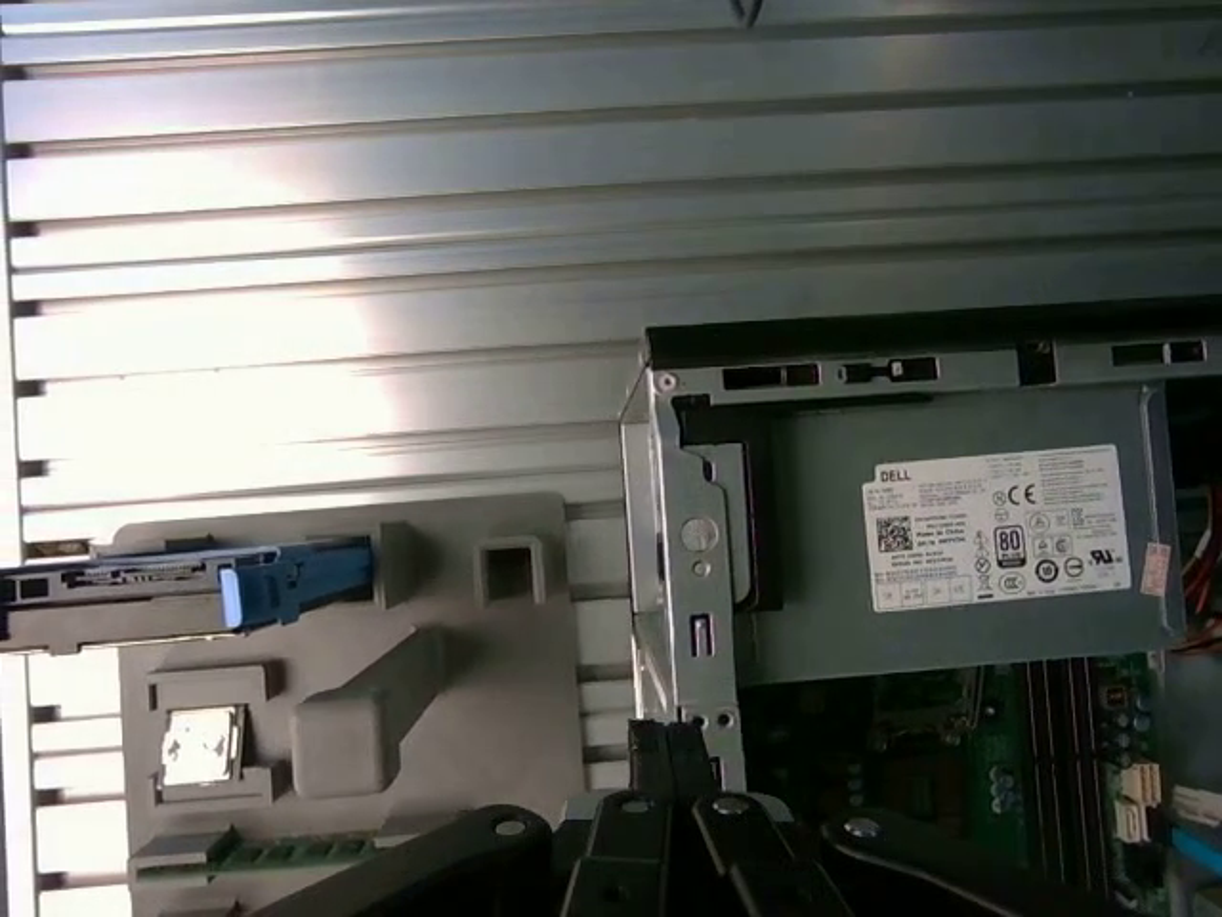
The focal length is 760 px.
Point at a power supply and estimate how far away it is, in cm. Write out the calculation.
Position in the image: (955, 554)
Endpoints: (780, 544), (1172, 511)
Size in the image = √((1172 - 780)² + (544 - 511)²) = 393 px
True size ≈ 11.8 cm
Depth = focal length × true size / size in the image = 760 × 11.8 / 393 = 22.8 cm
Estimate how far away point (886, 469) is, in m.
0.218
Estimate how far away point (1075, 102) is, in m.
0.389
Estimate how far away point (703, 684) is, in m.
0.199
